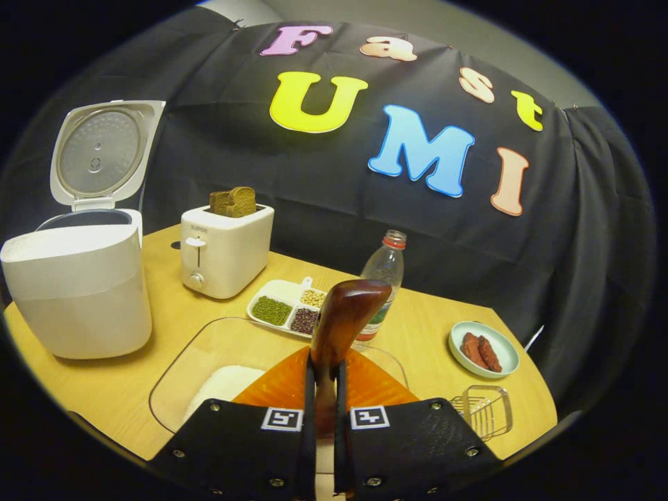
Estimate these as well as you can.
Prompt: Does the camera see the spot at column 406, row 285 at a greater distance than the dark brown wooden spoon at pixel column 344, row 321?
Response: yep

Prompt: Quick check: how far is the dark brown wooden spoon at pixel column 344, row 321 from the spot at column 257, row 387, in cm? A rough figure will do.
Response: 6 cm

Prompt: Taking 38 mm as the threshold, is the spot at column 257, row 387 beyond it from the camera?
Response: yep

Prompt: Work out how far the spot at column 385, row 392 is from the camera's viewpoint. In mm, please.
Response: 83 mm

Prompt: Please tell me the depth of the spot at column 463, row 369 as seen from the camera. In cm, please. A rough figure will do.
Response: 33 cm

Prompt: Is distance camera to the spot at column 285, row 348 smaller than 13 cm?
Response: nope

